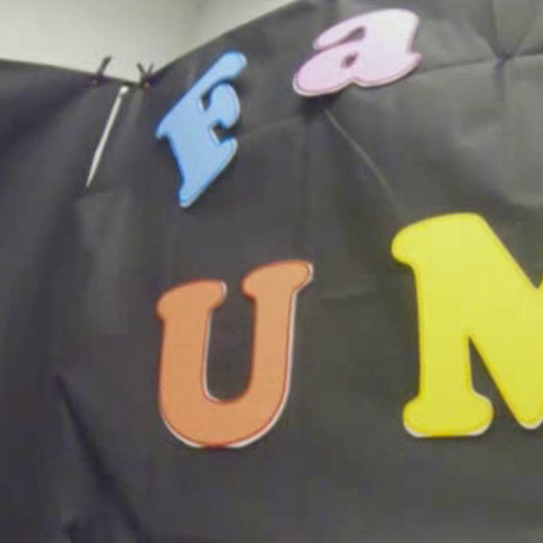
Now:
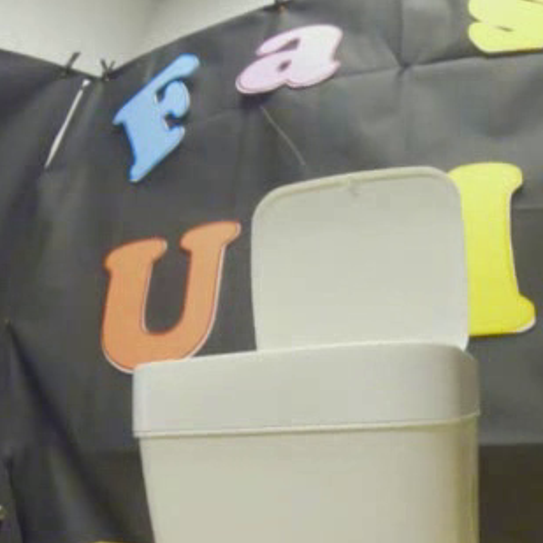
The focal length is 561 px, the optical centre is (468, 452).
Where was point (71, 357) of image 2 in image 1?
[127, 420]
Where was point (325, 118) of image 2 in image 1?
[409, 125]
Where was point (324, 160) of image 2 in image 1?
[411, 180]
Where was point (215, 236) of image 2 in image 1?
[283, 279]
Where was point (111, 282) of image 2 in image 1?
[166, 333]
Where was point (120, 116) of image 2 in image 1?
[163, 128]
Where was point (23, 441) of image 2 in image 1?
[83, 510]
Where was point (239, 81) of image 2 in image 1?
[297, 81]
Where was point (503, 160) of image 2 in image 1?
out of view
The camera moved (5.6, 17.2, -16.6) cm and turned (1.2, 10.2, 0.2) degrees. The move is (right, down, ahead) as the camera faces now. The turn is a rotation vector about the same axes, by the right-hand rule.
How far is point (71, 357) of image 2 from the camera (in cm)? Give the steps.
Match in image 1: (127, 420)
Lens distortion: too large to triangulate
Estimated depth: about 89.8 cm
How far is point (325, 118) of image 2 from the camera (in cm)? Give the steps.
Match in image 1: (409, 125)
Lens distortion: too large to triangulate
Estimated depth: about 81.5 cm
